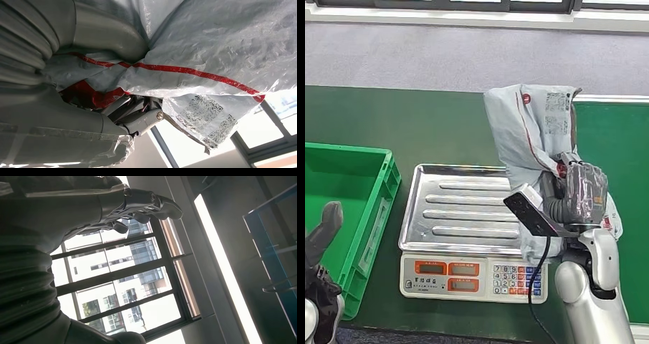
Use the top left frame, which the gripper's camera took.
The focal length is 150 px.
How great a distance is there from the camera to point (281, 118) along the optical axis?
277.2 cm

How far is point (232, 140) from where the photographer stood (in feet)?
9.789

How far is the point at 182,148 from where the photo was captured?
349.6 cm

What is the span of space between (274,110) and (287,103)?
0.237 metres

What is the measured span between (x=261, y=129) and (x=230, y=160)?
0.847 meters

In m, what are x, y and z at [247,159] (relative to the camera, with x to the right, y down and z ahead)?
(1.919, 1.417, 2.877)

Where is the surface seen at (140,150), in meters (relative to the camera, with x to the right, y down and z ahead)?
(-0.199, 1.532, 3.600)

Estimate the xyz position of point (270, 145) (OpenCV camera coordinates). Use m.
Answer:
(2.286, 1.122, 2.783)

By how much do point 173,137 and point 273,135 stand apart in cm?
193.7

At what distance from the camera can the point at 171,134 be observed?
361.7cm

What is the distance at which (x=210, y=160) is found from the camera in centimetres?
312.5

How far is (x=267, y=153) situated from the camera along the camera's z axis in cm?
277.4

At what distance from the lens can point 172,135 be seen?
3610 mm

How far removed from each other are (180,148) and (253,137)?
59.56 inches

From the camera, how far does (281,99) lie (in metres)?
2.785

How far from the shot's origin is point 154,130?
3.685 m

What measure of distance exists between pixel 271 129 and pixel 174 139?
1922 mm
